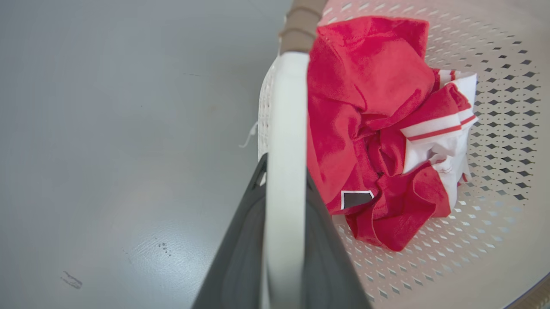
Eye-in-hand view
**Question:** How far from the camera would you say the spot at pixel <382, 60> is? Roughly is fine. Say it as you would aloud.
**Answer:** One hundred thirty-seven millimetres.

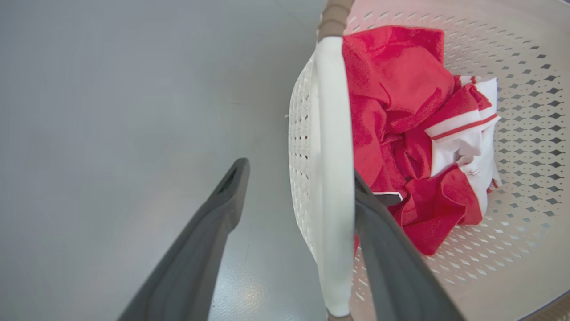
**Question:** How far from the camera would you say the spot at pixel <486, 113> is? Roughly is fine. Say it as you would aloud.
**Answer:** One hundred sixty-seven millimetres.

